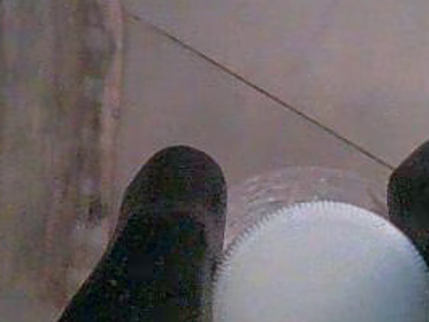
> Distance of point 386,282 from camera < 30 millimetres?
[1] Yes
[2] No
2
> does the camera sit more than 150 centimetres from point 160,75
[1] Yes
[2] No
2
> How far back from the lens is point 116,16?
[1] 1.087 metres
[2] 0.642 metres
2
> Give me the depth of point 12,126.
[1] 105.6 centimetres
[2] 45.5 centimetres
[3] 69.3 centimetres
3
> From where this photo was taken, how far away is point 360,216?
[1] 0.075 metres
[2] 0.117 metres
1
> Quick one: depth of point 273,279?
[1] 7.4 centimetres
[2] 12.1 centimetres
1
